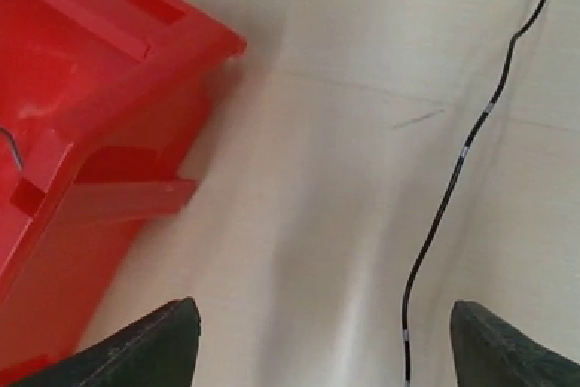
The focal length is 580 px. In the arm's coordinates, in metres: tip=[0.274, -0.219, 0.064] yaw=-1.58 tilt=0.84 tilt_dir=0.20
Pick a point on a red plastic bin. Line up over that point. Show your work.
Red plastic bin: pixel (3, 23)
Going straight down, the gripper lands at: (361, 284)
Offset right in the image: about -0.127 m
Offset up in the image: about 0.093 m
Image right, in the arm's axes = (cos(yaw), sin(yaw)) = (cos(-1.58), sin(-1.58)) = (-0.009, -1.000)
Image up, in the arm's axes = (-sin(yaw), cos(yaw)) = (1.000, -0.009)
Move = offset right * image right + offset up * image up = -0.127 * (-0.009, -1.000) + 0.093 * (1.000, -0.009) = (0.094, 0.126) m
New position = tip + move = (0.274, -0.219) + (0.094, 0.126) = (0.368, -0.093) m
Length of the move = sqrt(0.094^2 + 0.126^2) = 0.157 m
Already lined up (within 0.02 m)? 0.157 >= 0.02, so no
